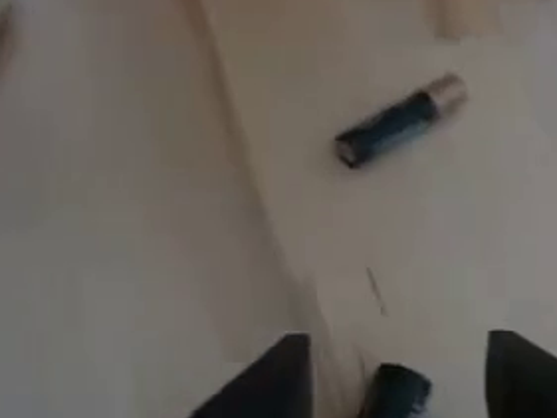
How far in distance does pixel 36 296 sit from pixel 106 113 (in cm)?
5.3

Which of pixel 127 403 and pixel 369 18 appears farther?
pixel 369 18

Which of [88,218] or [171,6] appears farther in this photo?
[171,6]

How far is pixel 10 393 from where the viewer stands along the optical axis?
0.146 metres

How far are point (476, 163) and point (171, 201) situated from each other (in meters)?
0.088

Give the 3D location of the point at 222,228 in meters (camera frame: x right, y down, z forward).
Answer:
(-0.014, 0.005, 0.169)

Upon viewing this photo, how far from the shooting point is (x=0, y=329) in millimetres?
152

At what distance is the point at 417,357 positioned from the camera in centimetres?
16.1

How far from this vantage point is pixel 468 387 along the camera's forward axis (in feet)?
0.521

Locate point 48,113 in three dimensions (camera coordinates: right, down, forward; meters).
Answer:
(-0.061, -0.025, 0.177)

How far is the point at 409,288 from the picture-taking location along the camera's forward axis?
168 millimetres

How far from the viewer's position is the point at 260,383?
0.084 metres

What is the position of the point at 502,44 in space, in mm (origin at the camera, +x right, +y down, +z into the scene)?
(73, -53, 209)

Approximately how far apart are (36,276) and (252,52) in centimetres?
8.8

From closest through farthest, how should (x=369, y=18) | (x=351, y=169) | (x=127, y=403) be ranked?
(x=127, y=403)
(x=351, y=169)
(x=369, y=18)

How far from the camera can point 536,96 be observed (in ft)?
0.662

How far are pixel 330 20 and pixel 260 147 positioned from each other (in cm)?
5.2

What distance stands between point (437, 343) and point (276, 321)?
0.042 m

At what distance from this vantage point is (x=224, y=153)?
17.9 centimetres

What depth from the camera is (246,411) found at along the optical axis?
0.247ft

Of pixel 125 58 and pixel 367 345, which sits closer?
pixel 367 345

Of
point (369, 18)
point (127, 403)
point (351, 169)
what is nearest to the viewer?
point (127, 403)

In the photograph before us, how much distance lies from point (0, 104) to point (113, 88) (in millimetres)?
29
